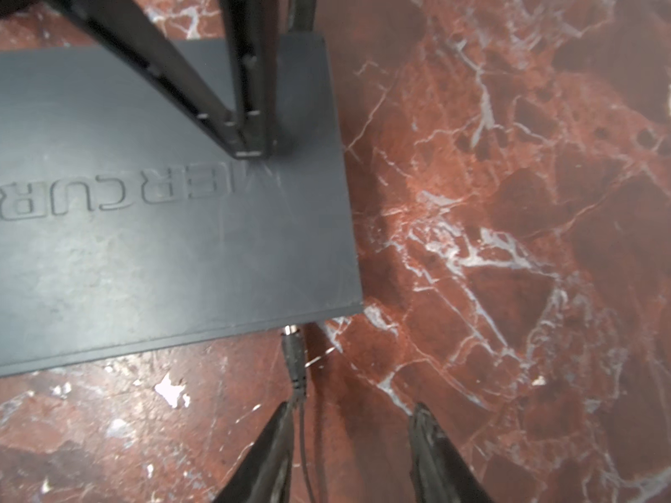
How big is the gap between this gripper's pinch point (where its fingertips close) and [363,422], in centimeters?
3.7

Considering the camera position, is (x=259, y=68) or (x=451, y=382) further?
(x=451, y=382)

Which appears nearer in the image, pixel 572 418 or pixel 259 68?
pixel 259 68

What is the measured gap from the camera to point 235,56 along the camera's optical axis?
68mm

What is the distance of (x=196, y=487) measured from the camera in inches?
4.67

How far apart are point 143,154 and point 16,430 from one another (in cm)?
11.5

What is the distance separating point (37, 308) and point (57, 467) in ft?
0.219

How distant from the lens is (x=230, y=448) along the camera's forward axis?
120mm

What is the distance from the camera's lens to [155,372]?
0.398ft

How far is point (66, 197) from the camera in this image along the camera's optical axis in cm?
10.2

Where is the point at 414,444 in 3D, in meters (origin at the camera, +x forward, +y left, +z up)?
(0.085, -0.025, -0.056)

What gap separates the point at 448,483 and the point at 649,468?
156mm

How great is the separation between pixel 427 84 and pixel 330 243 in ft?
0.310

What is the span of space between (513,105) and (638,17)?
0.092 meters

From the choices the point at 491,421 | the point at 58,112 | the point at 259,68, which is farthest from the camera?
the point at 491,421

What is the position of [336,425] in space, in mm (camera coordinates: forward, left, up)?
(123, -1, -71)

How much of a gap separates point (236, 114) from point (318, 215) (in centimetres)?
4.0

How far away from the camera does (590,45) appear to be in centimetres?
14.6

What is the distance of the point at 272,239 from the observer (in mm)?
104

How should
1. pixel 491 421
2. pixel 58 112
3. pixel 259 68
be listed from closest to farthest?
pixel 259 68 < pixel 58 112 < pixel 491 421

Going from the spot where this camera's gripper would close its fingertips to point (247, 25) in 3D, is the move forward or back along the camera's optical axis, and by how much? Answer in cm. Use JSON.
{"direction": "back", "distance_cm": 3.2}

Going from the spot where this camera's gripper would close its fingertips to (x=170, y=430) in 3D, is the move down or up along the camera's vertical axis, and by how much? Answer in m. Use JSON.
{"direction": "down", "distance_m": 0.018}

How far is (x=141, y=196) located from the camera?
0.103 meters

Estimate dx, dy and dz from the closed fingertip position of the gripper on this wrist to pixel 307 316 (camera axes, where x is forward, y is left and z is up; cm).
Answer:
(0.8, 1.4, 2.9)

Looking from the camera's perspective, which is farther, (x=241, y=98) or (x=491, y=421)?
(x=491, y=421)

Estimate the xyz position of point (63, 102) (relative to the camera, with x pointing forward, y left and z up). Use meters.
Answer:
(0.103, 0.093, 0.048)

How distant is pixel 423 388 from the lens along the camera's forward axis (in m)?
0.127
